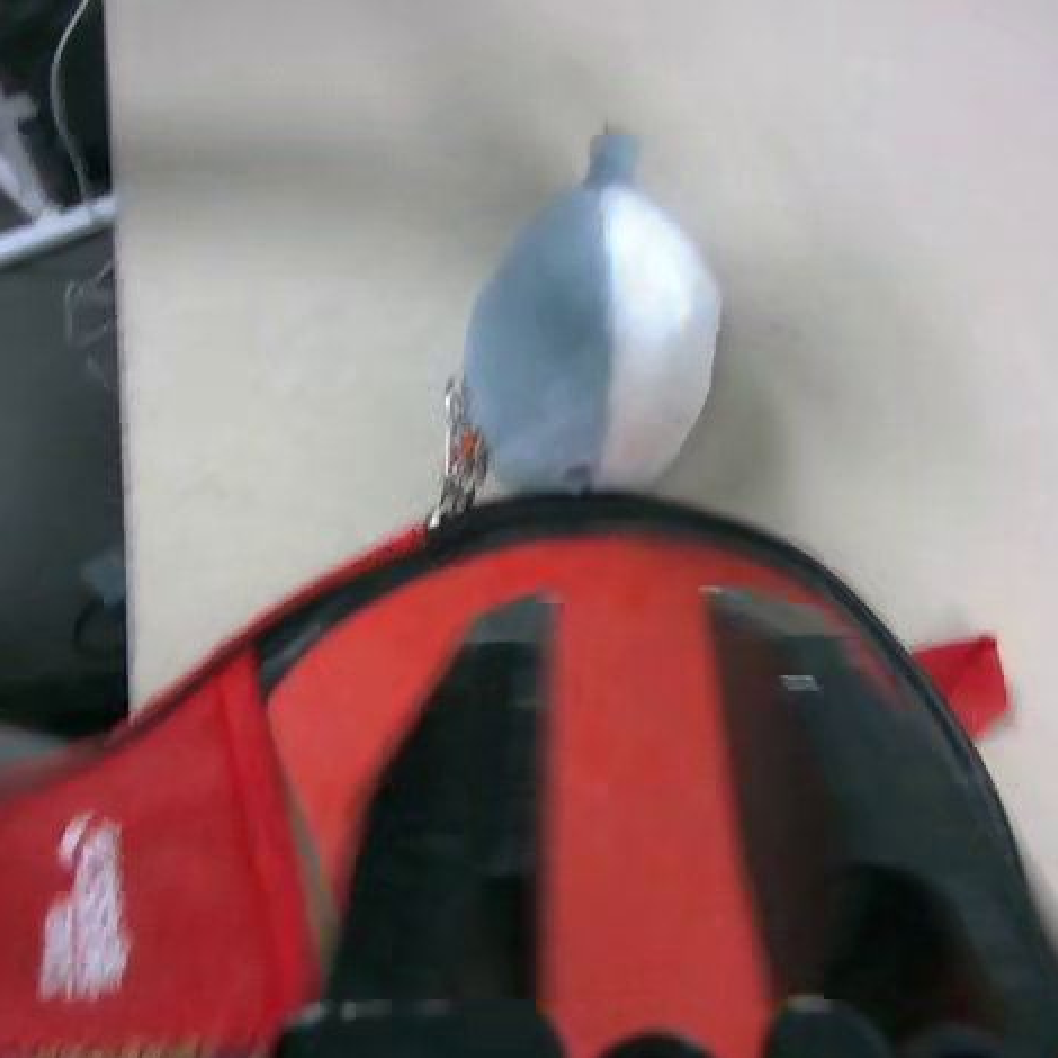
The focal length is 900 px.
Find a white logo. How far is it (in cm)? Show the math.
Pixel: (88, 942)
Endpoints: (85, 813), (85, 998)
Size in the image = 998 − 813 = 185 px
Real size ≈ 3.6 cm
Depth = focal length × real size ÷ size in the image = 900 × 3.6 ÷ 185 = 17.5 cm
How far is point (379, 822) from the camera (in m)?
0.07
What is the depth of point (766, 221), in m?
0.35
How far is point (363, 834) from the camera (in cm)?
6.6
